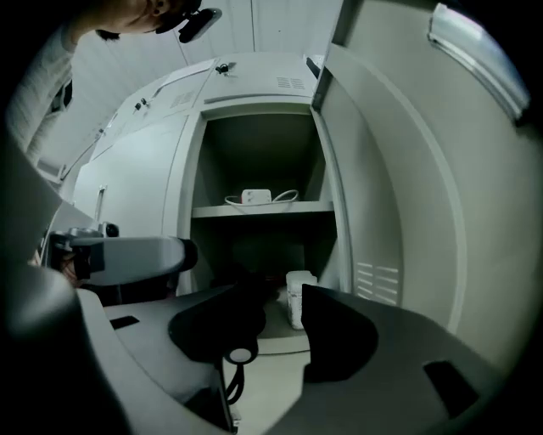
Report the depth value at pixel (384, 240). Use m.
0.105 meters
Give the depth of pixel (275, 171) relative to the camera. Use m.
0.531 meters
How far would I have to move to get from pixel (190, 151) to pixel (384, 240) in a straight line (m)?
0.318 meters
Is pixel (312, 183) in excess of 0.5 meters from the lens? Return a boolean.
false
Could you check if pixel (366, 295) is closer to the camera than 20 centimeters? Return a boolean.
true
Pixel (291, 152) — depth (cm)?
40.9 centimeters
